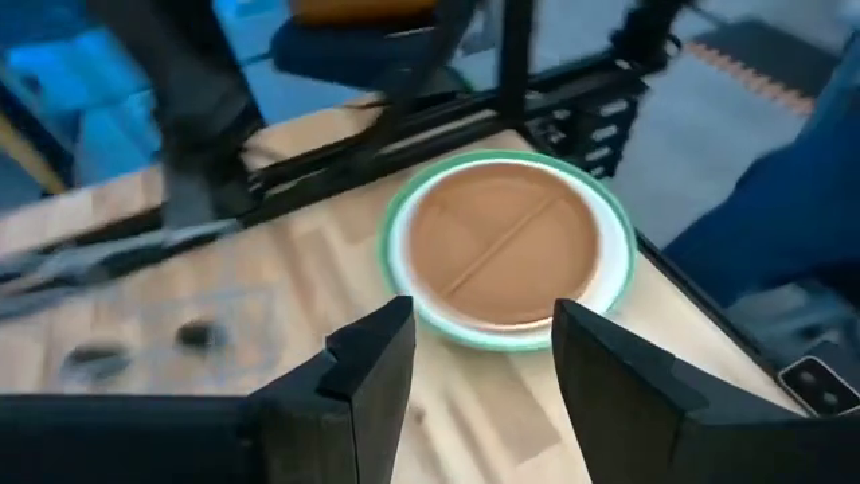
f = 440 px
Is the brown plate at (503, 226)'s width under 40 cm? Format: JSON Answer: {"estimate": true}
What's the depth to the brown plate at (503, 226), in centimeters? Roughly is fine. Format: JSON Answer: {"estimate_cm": 45}
